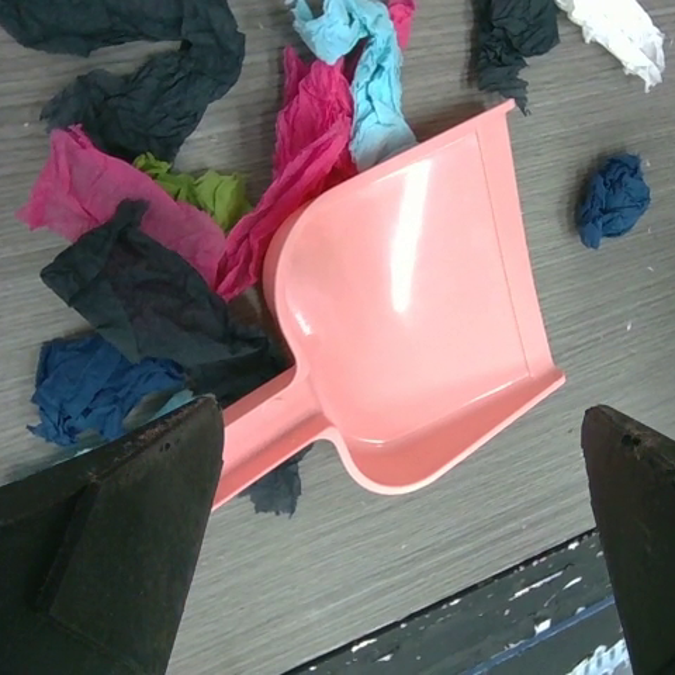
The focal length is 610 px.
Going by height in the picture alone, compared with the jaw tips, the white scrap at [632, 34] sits higher.
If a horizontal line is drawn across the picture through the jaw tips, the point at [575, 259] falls above it.
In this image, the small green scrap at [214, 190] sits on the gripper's left.
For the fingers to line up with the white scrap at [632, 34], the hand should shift 10 centimetres right.
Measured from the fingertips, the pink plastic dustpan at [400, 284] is 12 centimetres away.
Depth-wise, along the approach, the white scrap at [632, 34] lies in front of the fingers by 18 centimetres.
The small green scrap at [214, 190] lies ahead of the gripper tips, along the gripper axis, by 9 centimetres.
